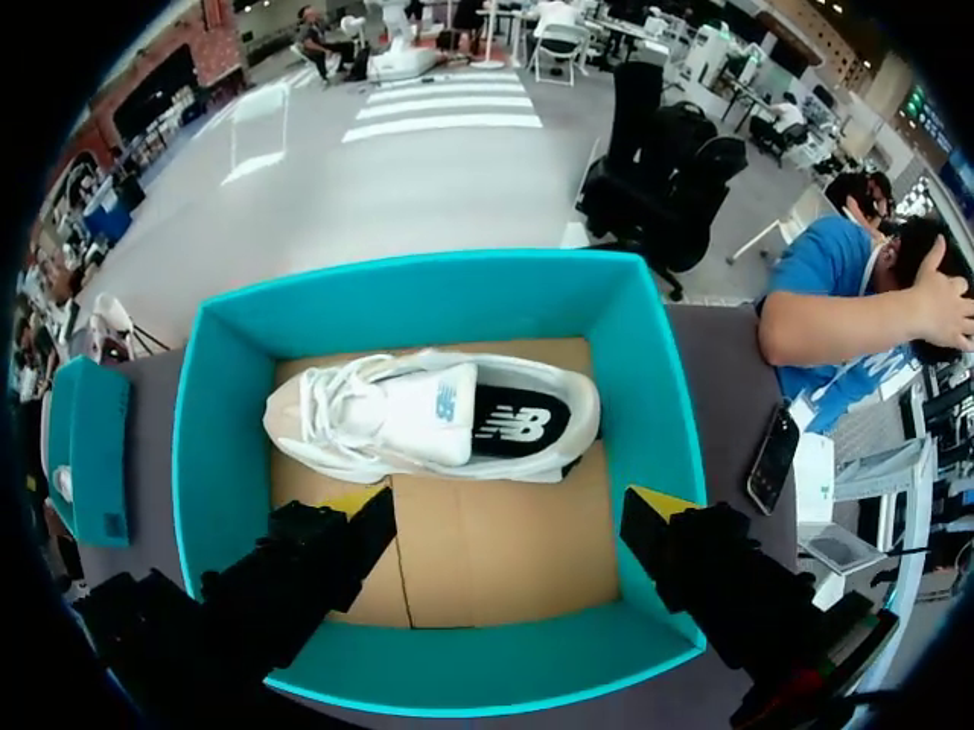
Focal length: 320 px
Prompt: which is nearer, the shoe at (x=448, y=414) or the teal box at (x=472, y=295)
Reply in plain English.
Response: Out of the shoe at (x=448, y=414) and the teal box at (x=472, y=295), closest to the camera is the shoe.

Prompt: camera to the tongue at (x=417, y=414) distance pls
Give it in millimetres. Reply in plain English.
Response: From the viewpoint of this photo, the tongue at (x=417, y=414) is 197 millimetres away.

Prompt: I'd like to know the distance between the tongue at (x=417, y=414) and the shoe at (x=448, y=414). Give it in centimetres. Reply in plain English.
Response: A straight line from the tongue at (x=417, y=414) to the shoe at (x=448, y=414) would be 2.2 centimetres long.

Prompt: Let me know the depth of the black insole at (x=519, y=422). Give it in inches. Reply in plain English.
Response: From the lens, the black insole at (x=519, y=422) is about 10.3 inches away.

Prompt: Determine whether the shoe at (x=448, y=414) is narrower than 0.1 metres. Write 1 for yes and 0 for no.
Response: 1

